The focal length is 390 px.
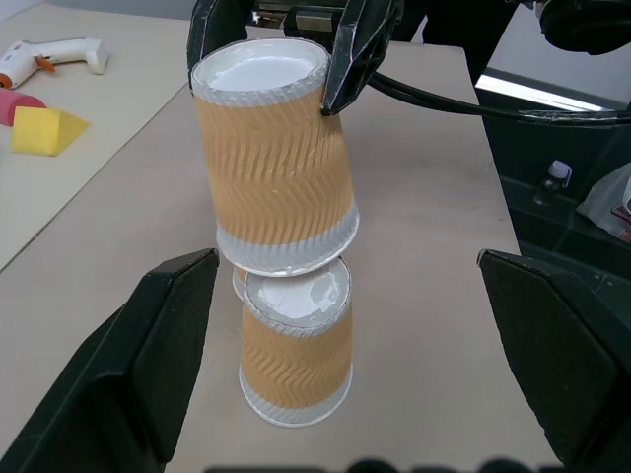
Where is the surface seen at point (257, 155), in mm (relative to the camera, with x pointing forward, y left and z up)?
(144, 21, 30)

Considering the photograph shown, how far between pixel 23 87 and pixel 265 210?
1.687 feet

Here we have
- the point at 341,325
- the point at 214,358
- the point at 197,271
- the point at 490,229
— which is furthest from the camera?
the point at 490,229

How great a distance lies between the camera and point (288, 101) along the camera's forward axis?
5.22 inches

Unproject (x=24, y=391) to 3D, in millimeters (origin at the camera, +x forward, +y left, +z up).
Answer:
(218, 165, -88)

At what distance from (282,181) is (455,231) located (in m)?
0.220

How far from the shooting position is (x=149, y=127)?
0.434 meters

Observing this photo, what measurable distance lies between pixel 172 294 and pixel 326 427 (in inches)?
6.58

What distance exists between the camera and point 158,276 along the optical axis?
76 millimetres

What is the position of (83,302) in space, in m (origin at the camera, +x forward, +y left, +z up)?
(0.264, 0.158, -0.044)

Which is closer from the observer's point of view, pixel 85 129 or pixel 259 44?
pixel 259 44

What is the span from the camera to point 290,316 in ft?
0.559

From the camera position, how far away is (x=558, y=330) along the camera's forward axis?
2.80 inches

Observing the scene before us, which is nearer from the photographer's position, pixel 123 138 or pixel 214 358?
pixel 214 358

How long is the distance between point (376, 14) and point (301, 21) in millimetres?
60

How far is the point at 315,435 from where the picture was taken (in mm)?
205

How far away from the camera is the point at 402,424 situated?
0.689 feet

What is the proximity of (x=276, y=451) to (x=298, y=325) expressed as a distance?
0.261 feet

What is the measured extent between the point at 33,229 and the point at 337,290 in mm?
277

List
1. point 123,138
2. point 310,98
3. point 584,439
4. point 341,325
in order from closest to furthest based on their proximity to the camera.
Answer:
1. point 584,439
2. point 310,98
3. point 341,325
4. point 123,138

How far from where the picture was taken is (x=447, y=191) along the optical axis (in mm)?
366

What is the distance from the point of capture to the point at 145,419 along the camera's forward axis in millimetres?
63

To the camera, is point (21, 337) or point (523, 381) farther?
point (21, 337)
